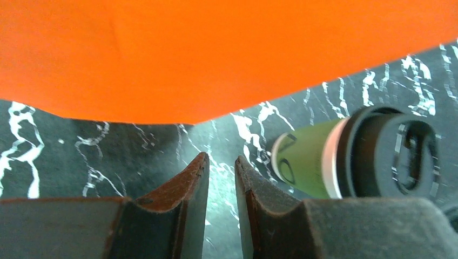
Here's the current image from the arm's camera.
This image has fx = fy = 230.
Q1. Give the horizontal offset in the image from the fingertips to the black lid at [386, 161].
a. left by 101 mm
b. right by 101 mm
A1. b

Q2. So how far away from us is the black lid at [386, 161] in this picture?
a. 141 mm
b. 70 mm
A2. a

